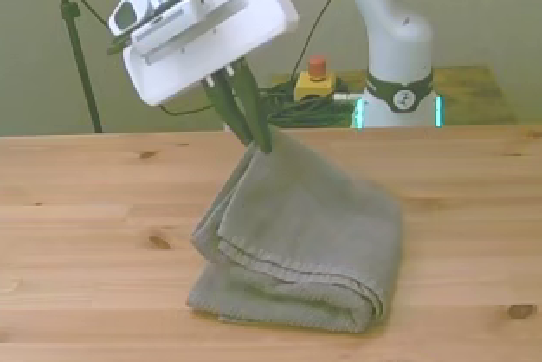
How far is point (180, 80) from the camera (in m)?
0.732
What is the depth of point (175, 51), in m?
0.723
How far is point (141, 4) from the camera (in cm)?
69.8
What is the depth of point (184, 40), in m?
0.716
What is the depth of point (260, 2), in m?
0.670
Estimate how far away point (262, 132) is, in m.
0.737
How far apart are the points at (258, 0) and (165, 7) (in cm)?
10.1
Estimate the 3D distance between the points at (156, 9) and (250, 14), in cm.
10.0
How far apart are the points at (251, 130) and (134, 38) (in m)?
0.159
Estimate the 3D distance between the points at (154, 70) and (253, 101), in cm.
11.3
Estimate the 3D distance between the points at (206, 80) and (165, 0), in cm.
9.3
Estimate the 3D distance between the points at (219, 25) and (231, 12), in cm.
1.9
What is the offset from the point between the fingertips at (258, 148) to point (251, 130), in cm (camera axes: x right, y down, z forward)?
-0.6, -1.8, -1.6
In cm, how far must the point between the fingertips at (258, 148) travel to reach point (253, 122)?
3.1
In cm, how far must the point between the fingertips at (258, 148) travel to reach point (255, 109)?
4.1
